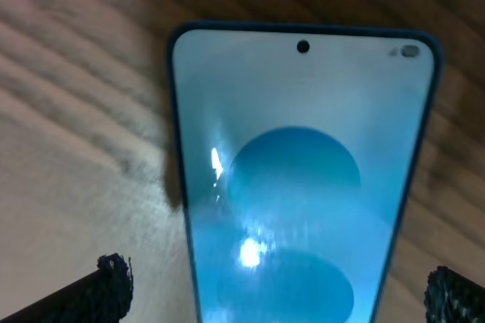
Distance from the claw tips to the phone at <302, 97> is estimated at 5.7 cm.
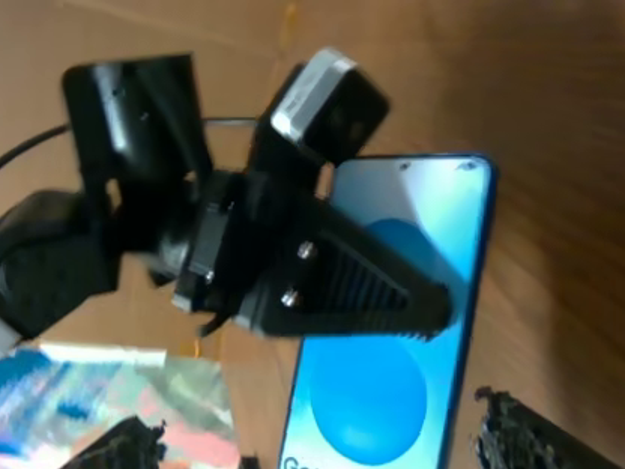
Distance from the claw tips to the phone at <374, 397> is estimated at 11.6 cm.
